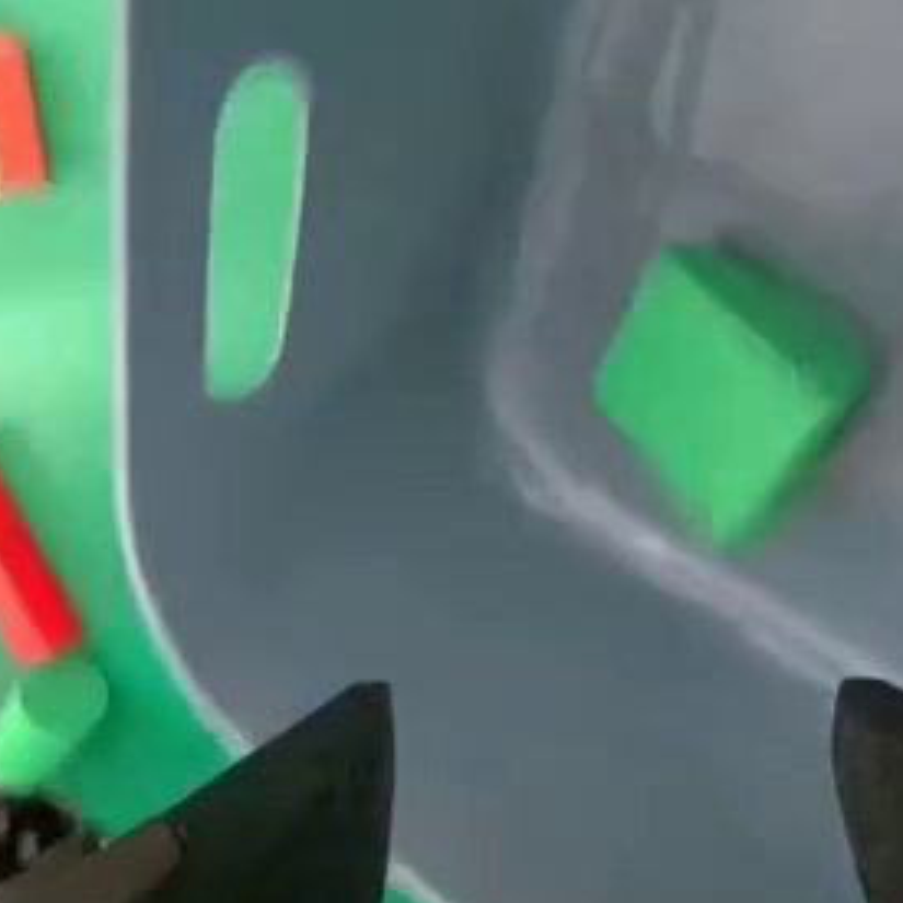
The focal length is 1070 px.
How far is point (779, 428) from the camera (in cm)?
14.7
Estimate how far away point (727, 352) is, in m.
0.147
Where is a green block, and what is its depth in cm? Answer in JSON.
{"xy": [733, 389], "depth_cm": 14.8}
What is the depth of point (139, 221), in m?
0.124
